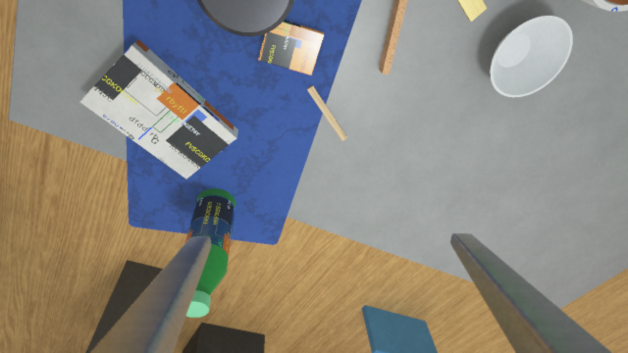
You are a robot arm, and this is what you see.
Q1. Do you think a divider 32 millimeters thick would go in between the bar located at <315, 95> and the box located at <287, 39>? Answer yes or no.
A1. No

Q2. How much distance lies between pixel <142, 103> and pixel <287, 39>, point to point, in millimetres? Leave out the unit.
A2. 173

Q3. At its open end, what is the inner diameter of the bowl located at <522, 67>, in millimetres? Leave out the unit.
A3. 83

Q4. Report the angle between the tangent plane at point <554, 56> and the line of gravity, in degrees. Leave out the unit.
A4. 33

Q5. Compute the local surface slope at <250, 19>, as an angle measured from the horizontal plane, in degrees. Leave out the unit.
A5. 0

